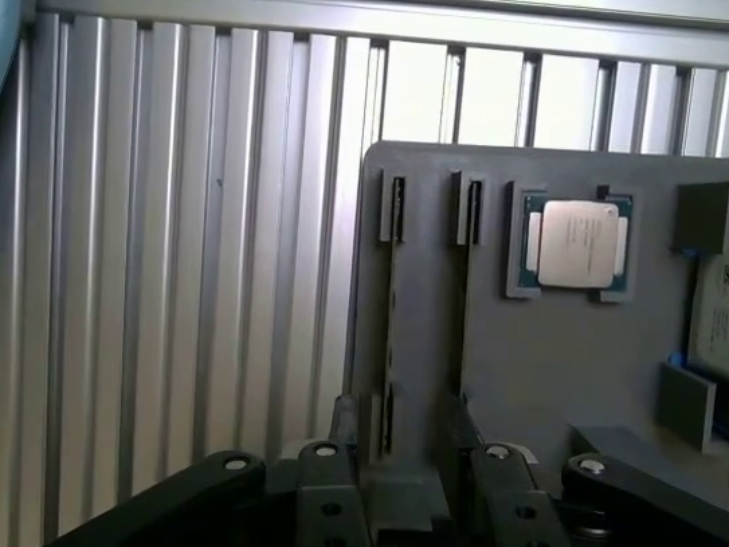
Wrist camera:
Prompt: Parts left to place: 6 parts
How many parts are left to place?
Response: There are 6 parts left to place.

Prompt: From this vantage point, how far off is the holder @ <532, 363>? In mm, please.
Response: 278

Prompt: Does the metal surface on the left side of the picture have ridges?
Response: Yes, it has ridges.

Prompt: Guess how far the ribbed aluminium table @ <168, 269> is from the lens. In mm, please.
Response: 278

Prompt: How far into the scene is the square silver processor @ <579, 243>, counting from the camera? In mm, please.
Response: 259

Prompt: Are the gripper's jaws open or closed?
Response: Open

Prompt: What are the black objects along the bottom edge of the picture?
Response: They are the fingers and linkages of a gripper.

